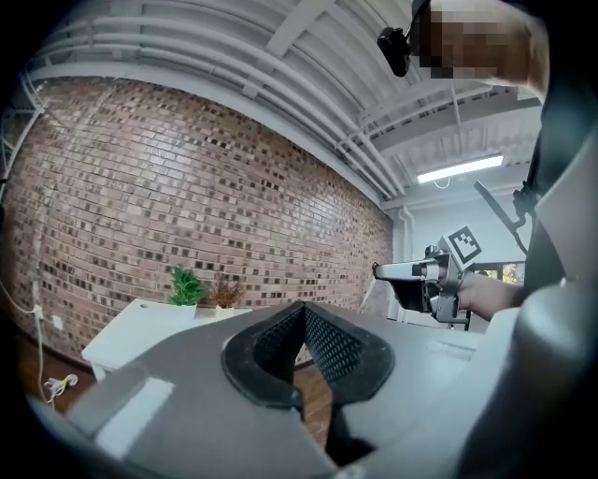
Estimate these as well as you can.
The depth of the spot at pixel (287, 219) is 1.23 metres.
The spot at pixel (248, 172) appears at a camera distance of 1.03 metres.
Seen from the camera, the spot at pixel (263, 286) lies at a depth of 1.05 metres.
In camera coordinates, the spot at pixel (327, 252) has a depth of 1.51 metres.
